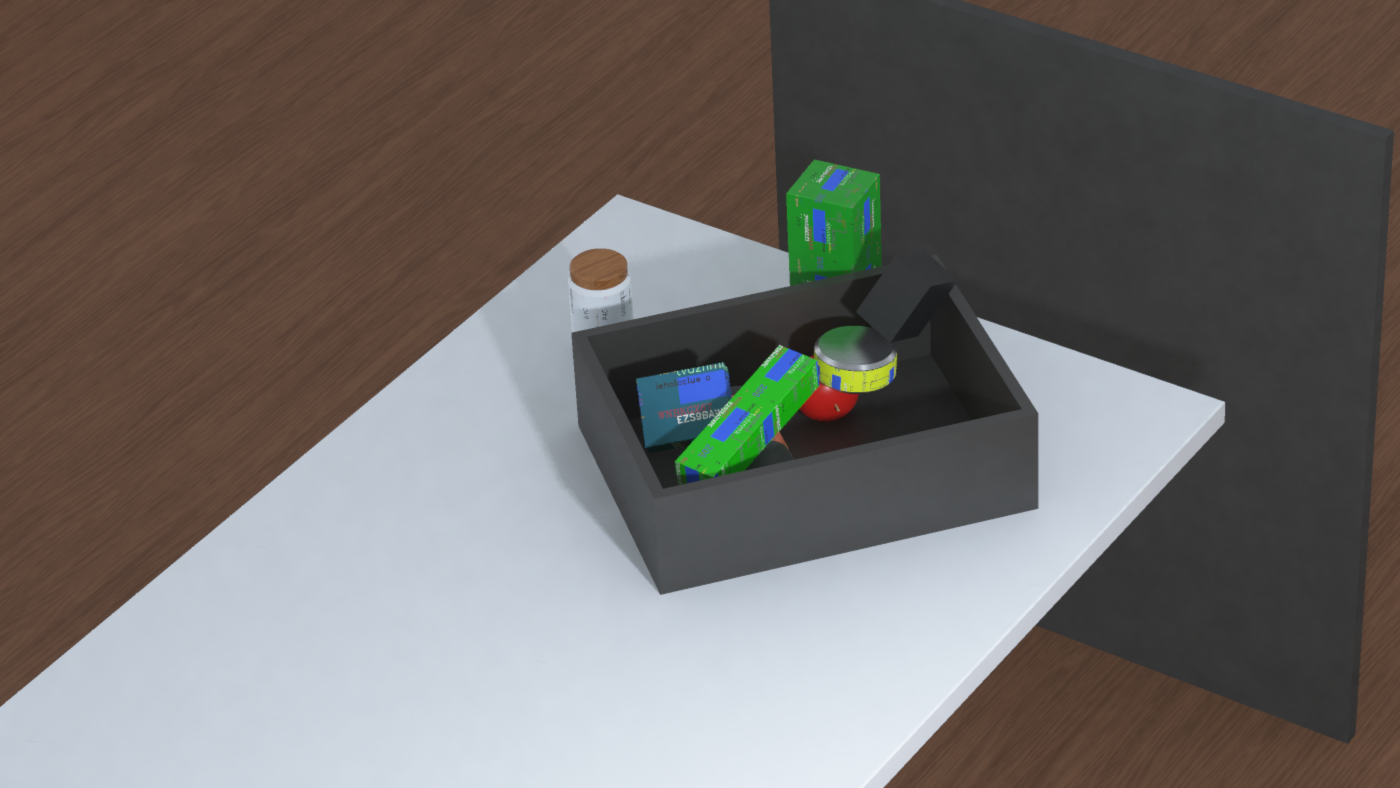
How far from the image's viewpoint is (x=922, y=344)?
441.9 cm

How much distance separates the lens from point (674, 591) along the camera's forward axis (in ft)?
13.546

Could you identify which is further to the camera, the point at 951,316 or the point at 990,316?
the point at 990,316

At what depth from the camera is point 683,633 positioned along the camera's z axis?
407.6cm

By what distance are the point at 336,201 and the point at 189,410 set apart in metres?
0.527

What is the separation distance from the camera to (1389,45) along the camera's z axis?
20.508ft

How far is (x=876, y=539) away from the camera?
4.170m

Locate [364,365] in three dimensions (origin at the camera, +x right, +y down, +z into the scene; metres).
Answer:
(-0.460, -0.039, 5.700)

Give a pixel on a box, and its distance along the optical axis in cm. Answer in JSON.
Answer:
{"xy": [750, 417], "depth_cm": 416.1}

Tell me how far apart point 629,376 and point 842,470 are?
0.322 metres

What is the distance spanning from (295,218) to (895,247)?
131.0cm

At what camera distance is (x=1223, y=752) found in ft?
16.332

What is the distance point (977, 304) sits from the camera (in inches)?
195.03

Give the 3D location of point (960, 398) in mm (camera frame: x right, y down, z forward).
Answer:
(273, 5, 4355)

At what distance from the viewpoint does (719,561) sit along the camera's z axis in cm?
412.5

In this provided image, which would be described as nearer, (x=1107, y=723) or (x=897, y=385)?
(x=897, y=385)

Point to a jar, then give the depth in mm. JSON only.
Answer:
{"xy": [599, 289], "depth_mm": 4376}

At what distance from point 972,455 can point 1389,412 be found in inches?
59.39

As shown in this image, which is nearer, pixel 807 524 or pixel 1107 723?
pixel 807 524
